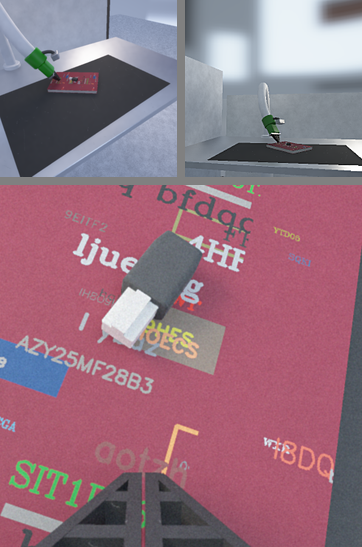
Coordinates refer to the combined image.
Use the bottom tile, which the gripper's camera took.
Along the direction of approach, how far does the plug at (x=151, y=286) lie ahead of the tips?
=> 3.3 cm from the fingertips.
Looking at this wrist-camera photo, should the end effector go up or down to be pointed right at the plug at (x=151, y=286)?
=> Looks like up.
